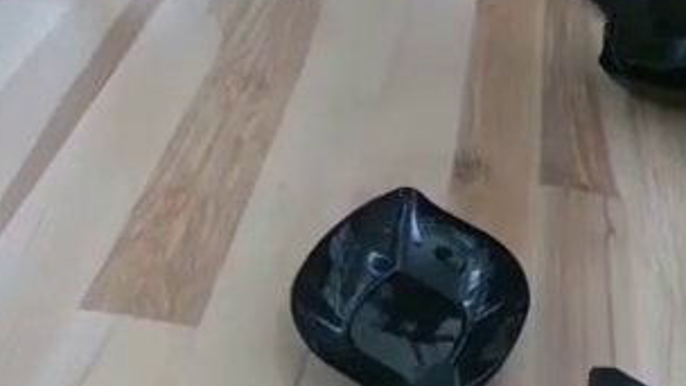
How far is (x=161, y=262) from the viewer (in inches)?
12.32

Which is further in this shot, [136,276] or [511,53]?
[511,53]

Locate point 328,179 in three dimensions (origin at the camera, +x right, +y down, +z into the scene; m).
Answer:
(-0.006, -0.006, 0.353)

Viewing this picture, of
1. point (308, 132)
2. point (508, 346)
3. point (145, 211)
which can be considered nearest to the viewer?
point (508, 346)

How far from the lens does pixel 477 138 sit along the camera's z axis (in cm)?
38.0

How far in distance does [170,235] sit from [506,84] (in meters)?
0.203

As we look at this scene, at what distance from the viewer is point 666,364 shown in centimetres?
28.1

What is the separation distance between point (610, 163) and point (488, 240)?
4.45 inches

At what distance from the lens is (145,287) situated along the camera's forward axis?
0.304 m

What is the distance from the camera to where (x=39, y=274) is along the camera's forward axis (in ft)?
1.007

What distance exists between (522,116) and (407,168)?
0.079m

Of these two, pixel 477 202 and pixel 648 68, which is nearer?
pixel 477 202

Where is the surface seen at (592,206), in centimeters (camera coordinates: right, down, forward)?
(12.2, 0.6, 34.7)

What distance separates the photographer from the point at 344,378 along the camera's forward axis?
0.274 meters

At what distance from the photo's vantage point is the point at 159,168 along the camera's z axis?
354 mm

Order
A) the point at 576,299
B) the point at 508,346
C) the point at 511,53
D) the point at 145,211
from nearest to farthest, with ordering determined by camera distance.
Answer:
the point at 508,346 → the point at 576,299 → the point at 145,211 → the point at 511,53

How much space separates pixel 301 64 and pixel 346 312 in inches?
7.19

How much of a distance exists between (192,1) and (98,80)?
0.087 meters

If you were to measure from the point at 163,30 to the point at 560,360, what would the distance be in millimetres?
283

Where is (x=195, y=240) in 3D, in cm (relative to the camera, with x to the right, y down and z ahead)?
(-6.1, 2.1, 32.3)

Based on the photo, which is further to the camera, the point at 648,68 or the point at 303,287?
the point at 648,68

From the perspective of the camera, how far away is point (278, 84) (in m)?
0.402

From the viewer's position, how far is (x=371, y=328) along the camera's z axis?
0.274m
